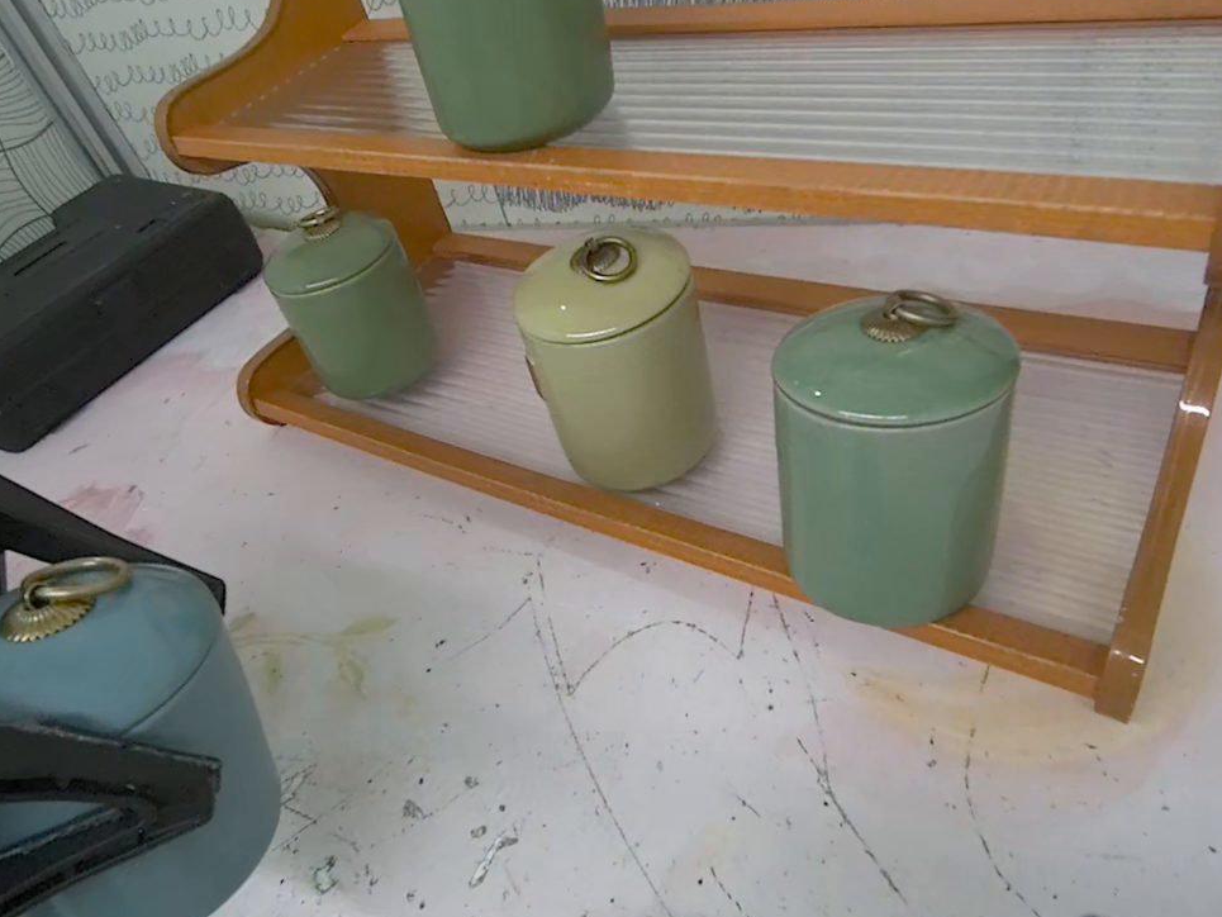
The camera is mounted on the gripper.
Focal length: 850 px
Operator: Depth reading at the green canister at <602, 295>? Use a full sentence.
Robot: The distance between the lens and the green canister at <602, 295> is 347 millimeters.
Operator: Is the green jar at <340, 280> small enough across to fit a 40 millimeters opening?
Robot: No
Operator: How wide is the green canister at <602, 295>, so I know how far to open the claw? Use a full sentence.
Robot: In reality, the green canister at <602, 295> is 75 millimeters wide.
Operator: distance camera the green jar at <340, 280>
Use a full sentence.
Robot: In camera coordinates, the green jar at <340, 280> has a depth of 448 millimeters.
